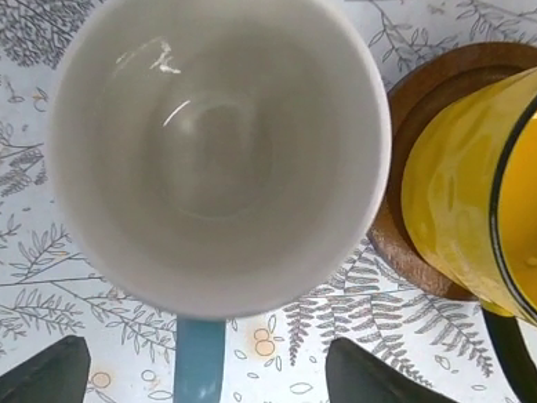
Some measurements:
Relative to my fingers, the brown coaster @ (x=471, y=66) is on my right.
Looking down the gripper's axis, the fingertips are behind the brown coaster by 0.12 m.
